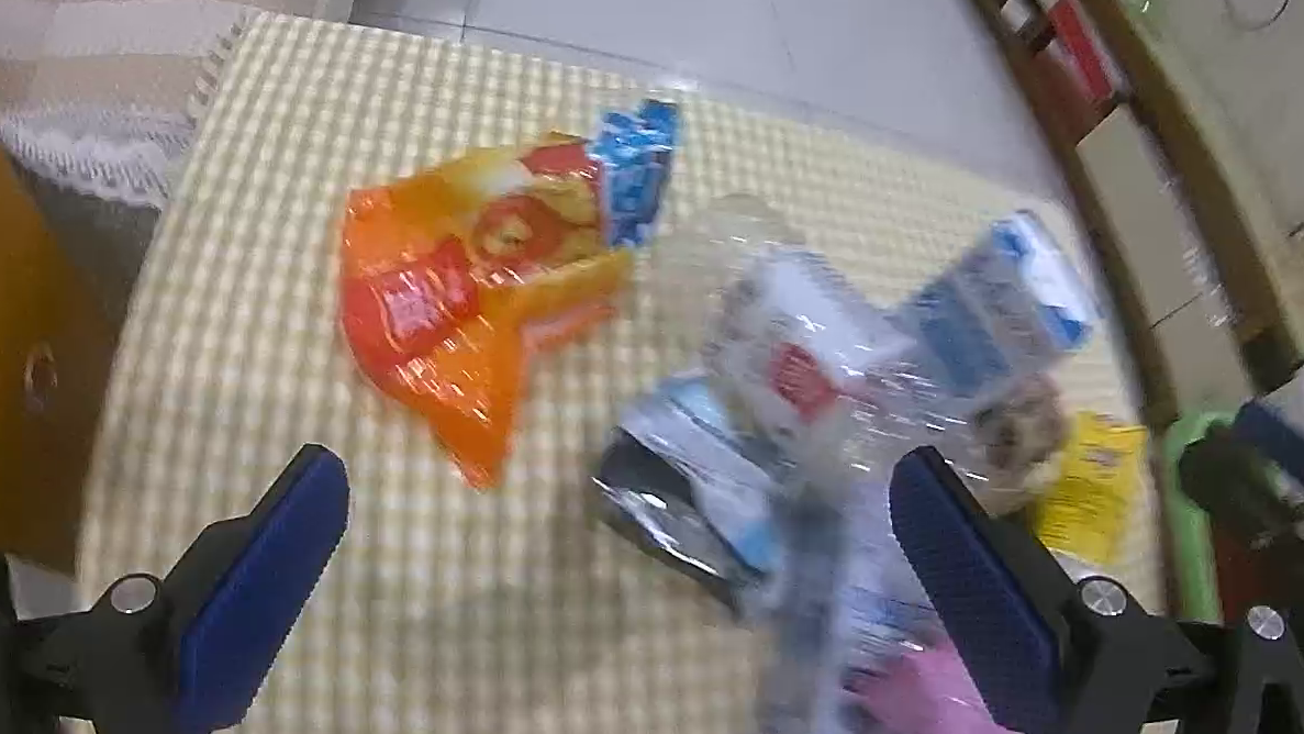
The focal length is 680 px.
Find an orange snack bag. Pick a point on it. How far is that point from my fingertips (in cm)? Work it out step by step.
Where the fingertips would meet: at (622, 443), depth ≈ 13.1 cm
Orange snack bag: at (476, 264), depth ≈ 20.2 cm
Ahead = object depth - fingertip depth = 20.2 - 13.1 = 7.1 cm
Right of the fingertips ≈ -4.4 cm
Down from the fingertips ≈ -3.6 cm
Distance = sqrt(ahead^2 + right^2 + down^2) = sqrt(7.1^2 + (-4.4)^2 + (-3.6)^2) = 9.1 cm
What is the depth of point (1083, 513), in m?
0.194
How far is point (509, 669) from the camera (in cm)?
17.5
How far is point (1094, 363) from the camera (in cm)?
34.7
